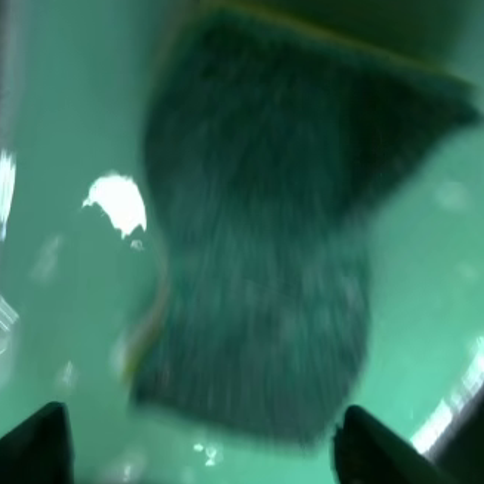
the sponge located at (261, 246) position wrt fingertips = right 1.6 cm, up 2.0 cm, forward 4.4 cm
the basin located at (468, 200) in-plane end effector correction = right 7.8 cm, up 2.7 cm
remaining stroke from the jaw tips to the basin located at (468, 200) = 6.2 cm
